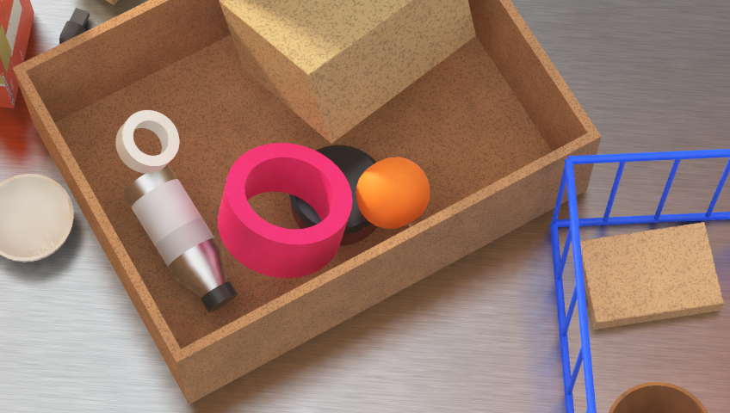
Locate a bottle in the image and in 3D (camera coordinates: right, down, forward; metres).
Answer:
(181, 236), at (-0.157, 0.025, 1.719)

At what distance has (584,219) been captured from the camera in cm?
177.4

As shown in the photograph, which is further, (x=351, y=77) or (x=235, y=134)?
(x=235, y=134)

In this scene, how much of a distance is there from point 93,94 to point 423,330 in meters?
0.366

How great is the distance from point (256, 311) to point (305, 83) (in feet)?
0.643

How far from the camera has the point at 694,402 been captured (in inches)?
63.59

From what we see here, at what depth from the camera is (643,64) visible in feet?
6.032

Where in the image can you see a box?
[650, 275]

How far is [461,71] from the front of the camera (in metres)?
1.833

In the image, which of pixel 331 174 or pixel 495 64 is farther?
pixel 495 64

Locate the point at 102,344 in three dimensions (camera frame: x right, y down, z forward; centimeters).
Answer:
(-22.7, 11.9, 174.0)

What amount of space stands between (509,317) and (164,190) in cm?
31.7

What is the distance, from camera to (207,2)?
5.802 feet

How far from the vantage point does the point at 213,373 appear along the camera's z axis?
168.2cm

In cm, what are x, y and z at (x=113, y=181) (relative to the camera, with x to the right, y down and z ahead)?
(-22.4, -2.2, 179.3)

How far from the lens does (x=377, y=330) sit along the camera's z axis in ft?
5.722

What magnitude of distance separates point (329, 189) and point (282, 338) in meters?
0.132

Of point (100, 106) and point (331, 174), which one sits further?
point (100, 106)

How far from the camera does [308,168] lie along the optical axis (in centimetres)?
171.1
